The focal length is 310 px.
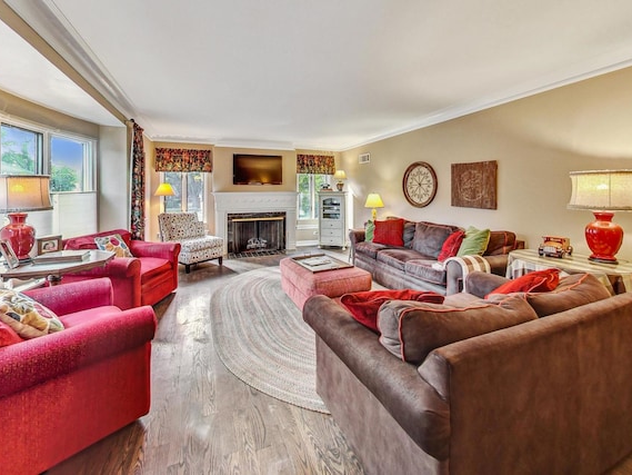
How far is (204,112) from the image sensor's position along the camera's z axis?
442cm

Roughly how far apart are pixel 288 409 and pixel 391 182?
474cm

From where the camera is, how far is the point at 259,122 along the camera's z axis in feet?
16.5

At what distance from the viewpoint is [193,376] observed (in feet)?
7.24

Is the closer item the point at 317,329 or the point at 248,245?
the point at 317,329

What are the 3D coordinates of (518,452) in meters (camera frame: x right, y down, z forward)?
(0.73, 0.77, 1.16)

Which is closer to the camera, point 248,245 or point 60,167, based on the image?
point 60,167

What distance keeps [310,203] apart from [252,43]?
5472mm

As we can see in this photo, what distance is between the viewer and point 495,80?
3311mm

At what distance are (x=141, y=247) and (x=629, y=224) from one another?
4.96m

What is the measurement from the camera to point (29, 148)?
311cm

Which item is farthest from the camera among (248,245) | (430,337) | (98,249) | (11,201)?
(248,245)

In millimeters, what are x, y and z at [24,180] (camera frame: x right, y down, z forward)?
(-2030, -395, 2102)

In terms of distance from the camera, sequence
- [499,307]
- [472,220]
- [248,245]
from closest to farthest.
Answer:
1. [499,307]
2. [472,220]
3. [248,245]

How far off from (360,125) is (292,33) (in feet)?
10.2

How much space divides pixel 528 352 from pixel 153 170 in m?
6.52

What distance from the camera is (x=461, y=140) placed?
14.1 feet

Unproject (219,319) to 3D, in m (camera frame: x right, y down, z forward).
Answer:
(-1.00, 0.85, 3.18)

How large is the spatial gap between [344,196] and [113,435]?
245 inches

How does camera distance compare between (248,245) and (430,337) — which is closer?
(430,337)

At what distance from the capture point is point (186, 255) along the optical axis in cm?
488

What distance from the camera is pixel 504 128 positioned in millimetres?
3727

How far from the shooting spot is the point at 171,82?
3261 millimetres
